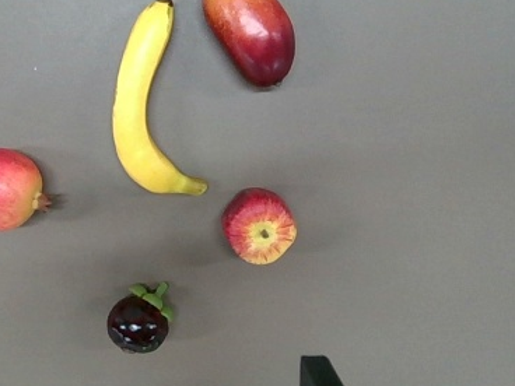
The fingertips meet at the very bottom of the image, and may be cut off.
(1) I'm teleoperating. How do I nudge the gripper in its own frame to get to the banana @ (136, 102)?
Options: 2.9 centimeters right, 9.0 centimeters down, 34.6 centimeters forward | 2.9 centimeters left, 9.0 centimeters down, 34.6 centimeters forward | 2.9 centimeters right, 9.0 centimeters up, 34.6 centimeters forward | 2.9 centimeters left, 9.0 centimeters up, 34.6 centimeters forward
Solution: 2.9 centimeters left, 9.0 centimeters up, 34.6 centimeters forward
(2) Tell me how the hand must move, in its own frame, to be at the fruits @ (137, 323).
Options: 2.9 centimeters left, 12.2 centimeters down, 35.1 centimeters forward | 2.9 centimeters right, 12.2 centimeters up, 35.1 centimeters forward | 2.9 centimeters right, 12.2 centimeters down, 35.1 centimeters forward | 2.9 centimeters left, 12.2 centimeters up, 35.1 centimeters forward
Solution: 2.9 centimeters left, 12.2 centimeters down, 35.1 centimeters forward
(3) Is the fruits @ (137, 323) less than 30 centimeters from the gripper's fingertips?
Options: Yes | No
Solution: No
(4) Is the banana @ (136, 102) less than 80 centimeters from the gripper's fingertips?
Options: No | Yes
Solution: Yes
